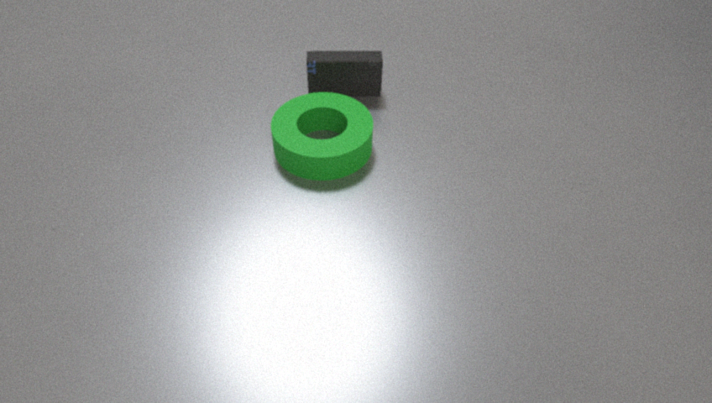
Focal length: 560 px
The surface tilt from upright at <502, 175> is 90°.
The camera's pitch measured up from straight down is 43°.
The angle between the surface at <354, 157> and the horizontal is 90°.
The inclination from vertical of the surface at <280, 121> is 90°.
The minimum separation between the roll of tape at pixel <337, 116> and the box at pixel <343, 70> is 2.0 centimetres.
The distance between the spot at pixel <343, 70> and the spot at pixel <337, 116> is 4.0 centimetres.
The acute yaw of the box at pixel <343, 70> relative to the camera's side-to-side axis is 2°.
